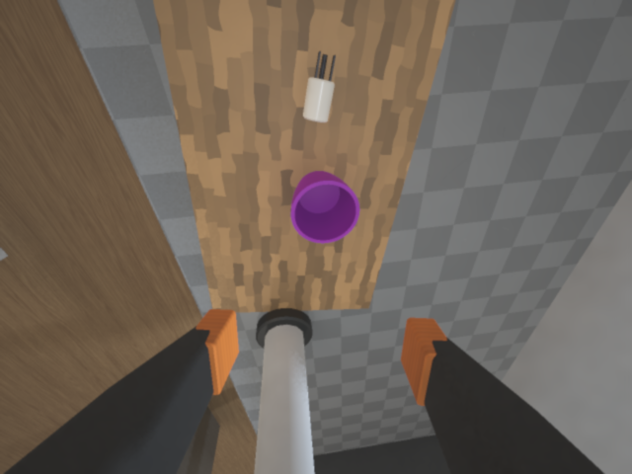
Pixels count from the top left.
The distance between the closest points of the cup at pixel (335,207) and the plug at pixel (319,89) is 2 inches.
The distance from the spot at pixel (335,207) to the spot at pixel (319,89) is 5 inches.
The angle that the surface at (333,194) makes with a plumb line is 89°.
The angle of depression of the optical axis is 57°.
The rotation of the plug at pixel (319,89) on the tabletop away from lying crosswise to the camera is 79°.
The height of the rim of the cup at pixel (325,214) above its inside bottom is 2 inches.
